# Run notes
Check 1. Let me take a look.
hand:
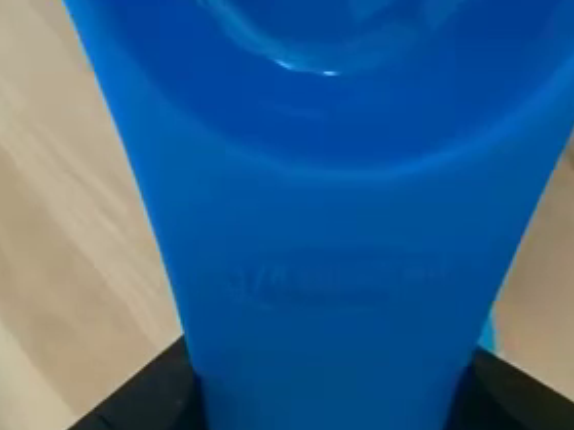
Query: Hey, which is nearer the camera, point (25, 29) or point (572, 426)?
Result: point (572, 426)
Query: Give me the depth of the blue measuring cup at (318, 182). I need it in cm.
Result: 7.5
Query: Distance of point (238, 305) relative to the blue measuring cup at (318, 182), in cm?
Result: 2.0
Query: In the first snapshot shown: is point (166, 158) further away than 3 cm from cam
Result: Yep.
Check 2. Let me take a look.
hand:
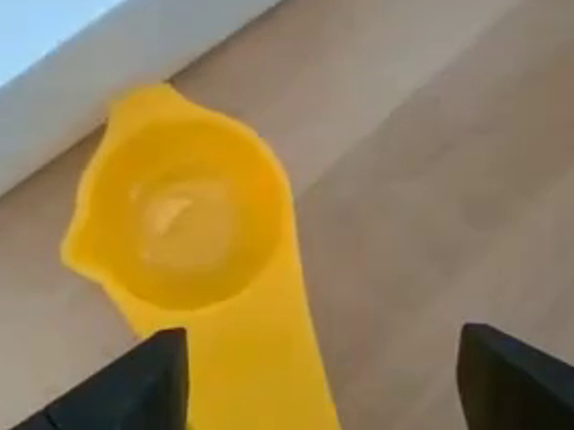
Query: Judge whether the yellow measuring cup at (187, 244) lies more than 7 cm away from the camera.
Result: Yep.
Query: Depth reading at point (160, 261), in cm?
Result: 17.3
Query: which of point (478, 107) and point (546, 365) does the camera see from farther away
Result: point (478, 107)
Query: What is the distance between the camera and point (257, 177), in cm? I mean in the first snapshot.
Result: 7.4
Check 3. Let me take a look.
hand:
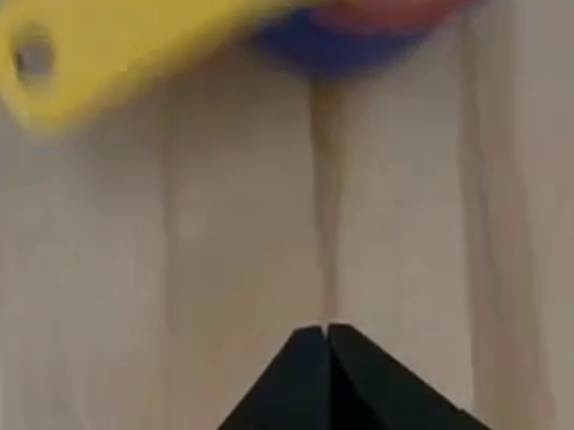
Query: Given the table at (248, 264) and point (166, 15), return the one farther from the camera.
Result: table at (248, 264)
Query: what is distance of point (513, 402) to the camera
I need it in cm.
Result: 21.1
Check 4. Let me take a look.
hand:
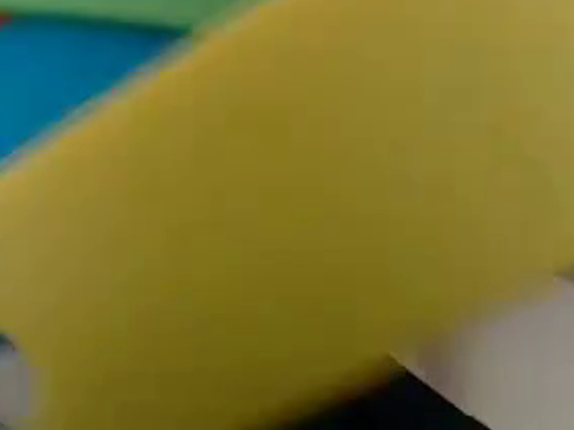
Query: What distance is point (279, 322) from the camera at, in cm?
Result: 6.8
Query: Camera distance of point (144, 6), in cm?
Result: 6.8
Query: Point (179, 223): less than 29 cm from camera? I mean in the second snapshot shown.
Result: Yep.
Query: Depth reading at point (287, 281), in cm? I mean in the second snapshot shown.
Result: 16.7
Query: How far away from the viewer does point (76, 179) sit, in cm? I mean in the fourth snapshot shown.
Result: 6.5
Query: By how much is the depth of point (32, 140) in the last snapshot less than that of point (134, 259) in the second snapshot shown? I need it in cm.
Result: 9.9
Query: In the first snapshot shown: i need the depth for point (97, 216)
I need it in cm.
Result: 22.9
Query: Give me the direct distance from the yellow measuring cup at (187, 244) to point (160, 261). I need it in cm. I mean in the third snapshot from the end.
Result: 0.8
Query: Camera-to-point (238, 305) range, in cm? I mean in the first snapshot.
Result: 8.4
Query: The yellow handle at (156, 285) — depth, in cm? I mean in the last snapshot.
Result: 6.7
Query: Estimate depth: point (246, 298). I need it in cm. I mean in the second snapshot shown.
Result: 16.3
